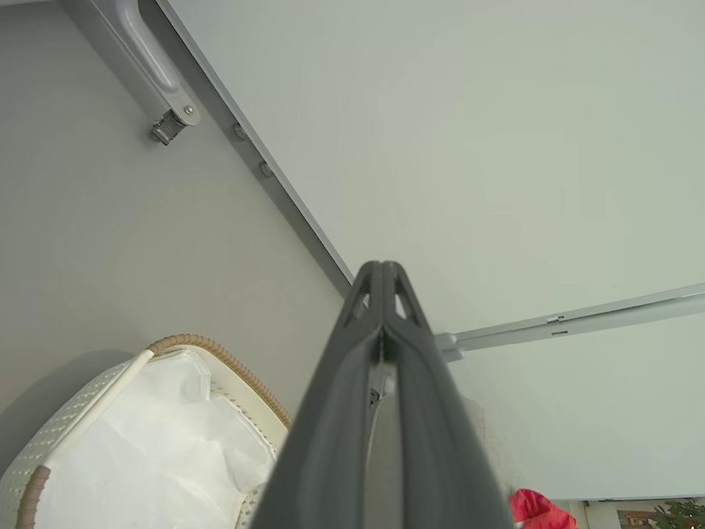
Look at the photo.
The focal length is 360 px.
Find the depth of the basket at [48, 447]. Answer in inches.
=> 10.9 in, roughly.
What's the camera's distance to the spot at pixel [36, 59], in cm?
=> The camera is 45.8 cm from the spot at pixel [36, 59].
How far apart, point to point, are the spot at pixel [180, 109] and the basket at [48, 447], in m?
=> Around 0.469 m, point to point.
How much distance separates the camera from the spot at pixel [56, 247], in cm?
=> About 43.6 cm from the camera.
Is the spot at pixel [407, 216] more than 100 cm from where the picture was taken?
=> no
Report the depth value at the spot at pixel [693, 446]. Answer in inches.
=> 38.1 in or so.
